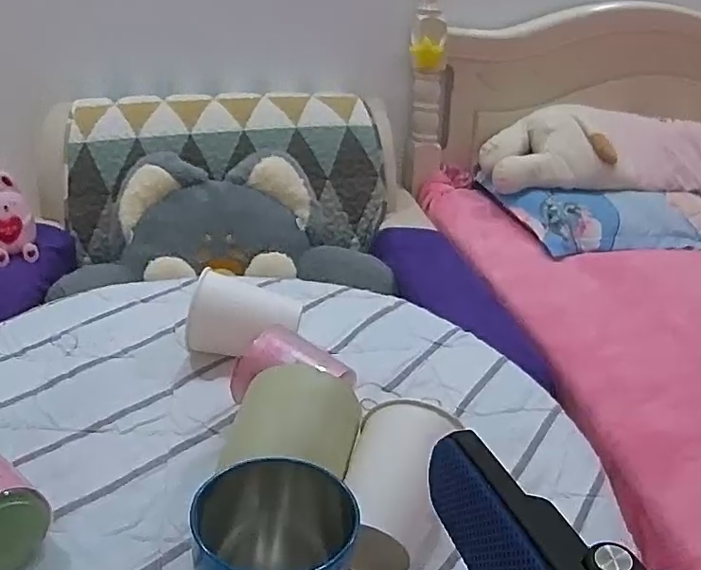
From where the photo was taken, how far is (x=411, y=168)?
4.516 ft

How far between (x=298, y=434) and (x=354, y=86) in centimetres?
112.7

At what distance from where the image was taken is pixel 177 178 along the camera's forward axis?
3.405 ft

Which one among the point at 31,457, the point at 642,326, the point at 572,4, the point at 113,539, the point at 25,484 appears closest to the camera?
the point at 25,484

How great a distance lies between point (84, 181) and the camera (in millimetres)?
1065

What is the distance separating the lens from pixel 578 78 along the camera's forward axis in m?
1.36

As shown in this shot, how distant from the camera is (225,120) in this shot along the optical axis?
115.1cm

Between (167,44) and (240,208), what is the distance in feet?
1.52

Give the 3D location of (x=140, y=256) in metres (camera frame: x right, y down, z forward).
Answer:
(-0.374, -0.052, 0.997)

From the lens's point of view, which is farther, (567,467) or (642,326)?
(642,326)

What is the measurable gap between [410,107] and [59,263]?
0.87m

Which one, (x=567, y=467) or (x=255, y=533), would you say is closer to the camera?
(x=255, y=533)

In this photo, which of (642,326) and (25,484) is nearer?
(25,484)

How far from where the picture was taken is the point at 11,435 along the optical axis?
0.36 m

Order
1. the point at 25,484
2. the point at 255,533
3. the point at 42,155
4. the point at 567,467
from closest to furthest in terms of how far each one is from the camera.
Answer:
the point at 255,533 → the point at 25,484 → the point at 567,467 → the point at 42,155

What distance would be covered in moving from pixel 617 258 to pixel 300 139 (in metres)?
0.69

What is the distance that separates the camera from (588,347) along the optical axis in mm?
820

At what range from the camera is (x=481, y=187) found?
4.513 feet

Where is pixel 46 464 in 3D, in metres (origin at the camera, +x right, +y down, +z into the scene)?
(-0.197, 0.124, 0.340)

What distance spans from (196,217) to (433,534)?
802 mm

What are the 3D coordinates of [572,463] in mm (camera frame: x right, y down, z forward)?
(169, 127, 394)

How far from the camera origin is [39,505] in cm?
26.7

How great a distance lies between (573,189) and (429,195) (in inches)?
13.38
